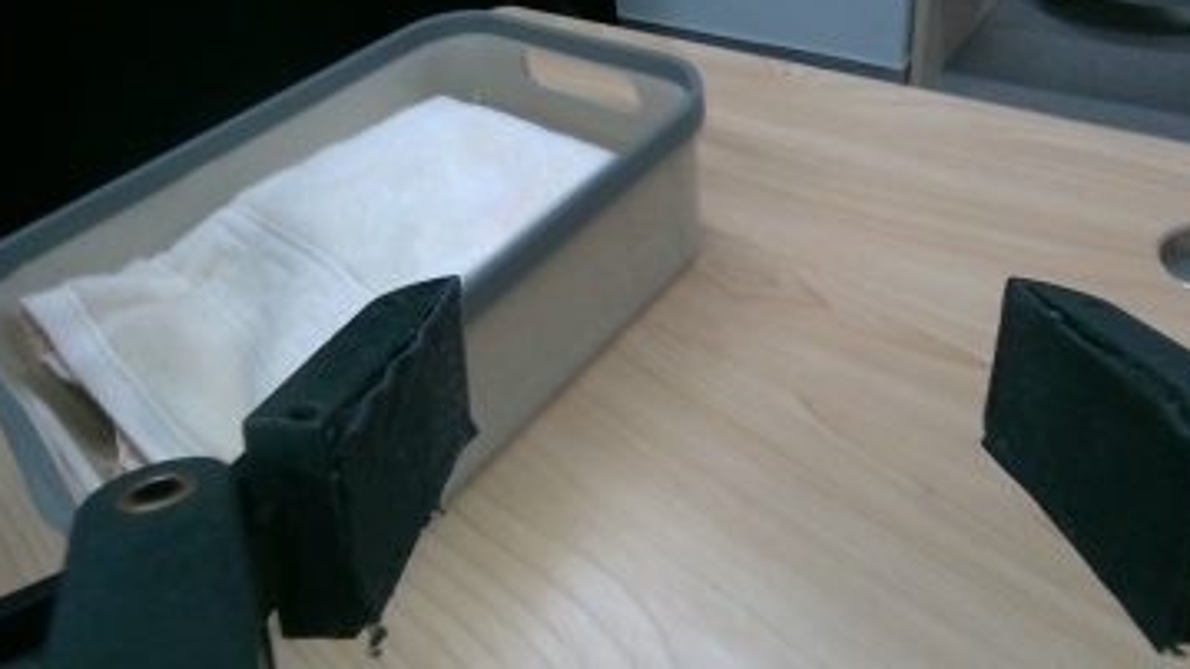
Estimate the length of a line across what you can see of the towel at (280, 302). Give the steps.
True size ~ 22.0 cm
Endpoints: (92, 396), (594, 147)
Apparent size = sqrt((594 - 92)**2 + (396 - 147)**2) = 560 px
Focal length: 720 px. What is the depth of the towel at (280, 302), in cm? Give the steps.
Distance = focal length * true size / apparent size = 720 * 22.0 / 560 = 28.3 cm
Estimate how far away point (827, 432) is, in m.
0.270
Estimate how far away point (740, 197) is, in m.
0.383
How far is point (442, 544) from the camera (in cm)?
25.8
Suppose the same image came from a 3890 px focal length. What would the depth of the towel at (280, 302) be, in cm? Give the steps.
Distance = focal length * true size / apparent size = 3890 * 22.0 / 560 = 152.8 cm
